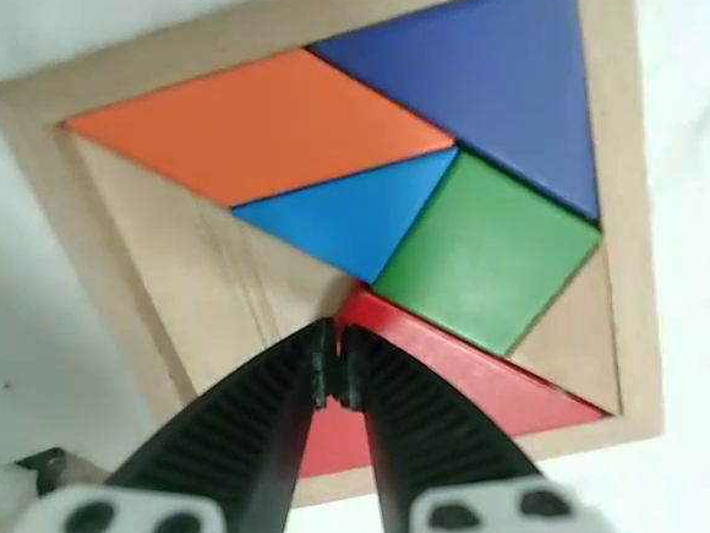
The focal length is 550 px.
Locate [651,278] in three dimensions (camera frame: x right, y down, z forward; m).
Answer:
(0.072, 0.003, 0.137)

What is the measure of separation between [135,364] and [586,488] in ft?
0.434

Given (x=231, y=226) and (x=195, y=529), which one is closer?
(x=195, y=529)

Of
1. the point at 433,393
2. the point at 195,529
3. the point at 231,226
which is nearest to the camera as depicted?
the point at 195,529

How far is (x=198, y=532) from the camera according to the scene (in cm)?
7.3

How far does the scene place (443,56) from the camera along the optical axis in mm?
112

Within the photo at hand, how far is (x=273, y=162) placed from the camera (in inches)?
4.75

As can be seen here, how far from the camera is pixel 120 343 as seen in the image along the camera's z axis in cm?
14.2

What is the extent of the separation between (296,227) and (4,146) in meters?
0.067

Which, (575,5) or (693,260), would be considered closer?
(575,5)

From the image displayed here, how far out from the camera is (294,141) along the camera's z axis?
4.68 inches

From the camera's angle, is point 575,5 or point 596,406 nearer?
point 575,5

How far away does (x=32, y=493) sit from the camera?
0.508 feet

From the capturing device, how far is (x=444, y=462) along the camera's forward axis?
88mm

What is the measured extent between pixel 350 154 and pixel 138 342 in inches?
2.86

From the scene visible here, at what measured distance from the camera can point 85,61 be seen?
0.112 m

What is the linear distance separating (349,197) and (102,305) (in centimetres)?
6.7

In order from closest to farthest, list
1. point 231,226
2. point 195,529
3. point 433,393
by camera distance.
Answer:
1. point 195,529
2. point 433,393
3. point 231,226

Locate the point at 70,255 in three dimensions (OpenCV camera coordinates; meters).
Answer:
(-0.068, -0.003, 0.131)

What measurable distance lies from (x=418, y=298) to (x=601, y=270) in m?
0.044

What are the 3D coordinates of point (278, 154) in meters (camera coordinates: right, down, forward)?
(-0.017, -0.024, 0.120)

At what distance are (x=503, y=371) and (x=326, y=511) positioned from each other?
0.227ft

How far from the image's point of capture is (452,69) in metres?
0.113
